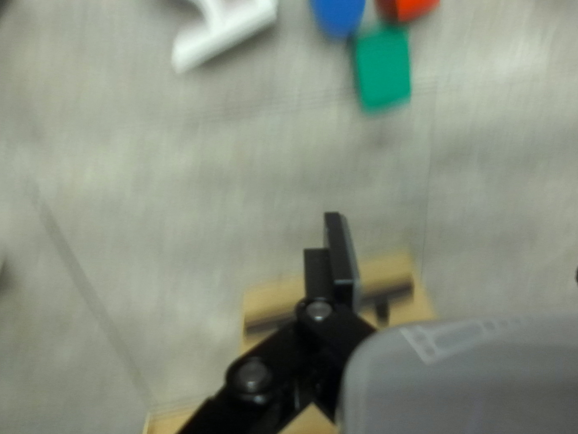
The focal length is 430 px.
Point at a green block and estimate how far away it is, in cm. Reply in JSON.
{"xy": [382, 53], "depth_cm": 25.6}
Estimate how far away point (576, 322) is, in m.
0.08
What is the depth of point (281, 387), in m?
0.10
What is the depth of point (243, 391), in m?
0.10
